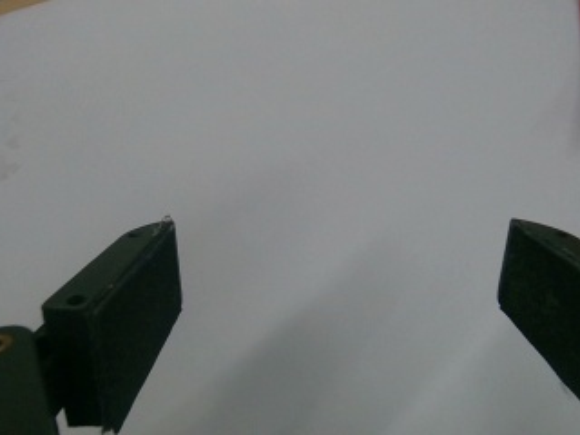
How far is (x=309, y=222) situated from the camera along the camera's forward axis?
17.8cm

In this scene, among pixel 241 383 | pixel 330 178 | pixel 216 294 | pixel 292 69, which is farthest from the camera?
pixel 292 69

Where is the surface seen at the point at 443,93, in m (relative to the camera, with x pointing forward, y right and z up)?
(0.232, 0.091, 0.074)

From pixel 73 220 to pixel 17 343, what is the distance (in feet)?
0.446

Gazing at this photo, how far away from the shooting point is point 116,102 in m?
0.237

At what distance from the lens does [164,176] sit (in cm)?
19.9

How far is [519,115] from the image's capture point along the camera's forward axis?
0.712ft

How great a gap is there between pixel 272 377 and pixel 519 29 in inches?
11.32

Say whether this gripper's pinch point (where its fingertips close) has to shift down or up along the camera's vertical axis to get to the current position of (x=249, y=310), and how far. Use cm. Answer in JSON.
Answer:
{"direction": "down", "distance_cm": 2.9}

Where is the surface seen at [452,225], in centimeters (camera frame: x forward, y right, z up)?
(17.4, 7.2, -0.4)

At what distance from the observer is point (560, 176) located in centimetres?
18.8

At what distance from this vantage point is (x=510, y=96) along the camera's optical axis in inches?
8.97

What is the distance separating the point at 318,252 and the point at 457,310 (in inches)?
2.34

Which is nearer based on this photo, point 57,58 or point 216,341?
point 216,341

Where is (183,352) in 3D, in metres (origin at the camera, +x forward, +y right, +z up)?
(0.144, -0.039, -0.049)

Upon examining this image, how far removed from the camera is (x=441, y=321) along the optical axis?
14.7 cm

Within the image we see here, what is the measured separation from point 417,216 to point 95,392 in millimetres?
147

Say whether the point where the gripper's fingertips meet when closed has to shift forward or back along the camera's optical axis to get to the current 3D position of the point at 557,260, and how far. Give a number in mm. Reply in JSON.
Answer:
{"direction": "back", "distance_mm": 36}

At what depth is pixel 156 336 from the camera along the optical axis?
8.5cm

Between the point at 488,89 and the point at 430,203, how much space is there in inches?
4.03

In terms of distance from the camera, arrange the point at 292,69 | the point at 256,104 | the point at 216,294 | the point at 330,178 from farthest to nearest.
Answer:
1. the point at 292,69
2. the point at 256,104
3. the point at 330,178
4. the point at 216,294

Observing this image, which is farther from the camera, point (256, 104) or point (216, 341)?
point (256, 104)

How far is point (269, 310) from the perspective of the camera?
0.502 ft

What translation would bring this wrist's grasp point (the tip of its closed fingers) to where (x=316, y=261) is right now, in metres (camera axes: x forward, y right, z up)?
(0.052, -0.001, -0.011)

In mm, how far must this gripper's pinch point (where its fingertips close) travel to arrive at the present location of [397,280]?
58

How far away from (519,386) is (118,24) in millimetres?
333

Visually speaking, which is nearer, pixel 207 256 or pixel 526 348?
pixel 526 348
